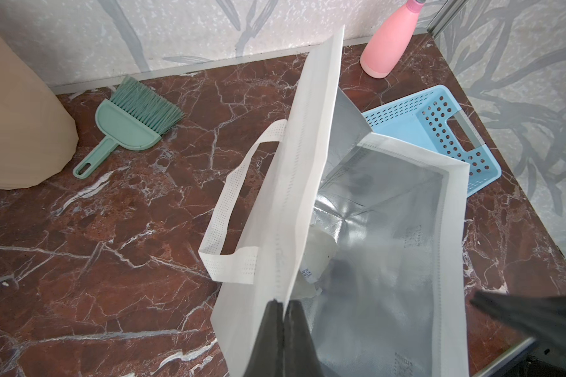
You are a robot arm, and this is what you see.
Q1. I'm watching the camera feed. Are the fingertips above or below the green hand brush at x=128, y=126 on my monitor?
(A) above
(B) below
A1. (B)

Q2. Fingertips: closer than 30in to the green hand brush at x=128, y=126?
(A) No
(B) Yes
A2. (B)

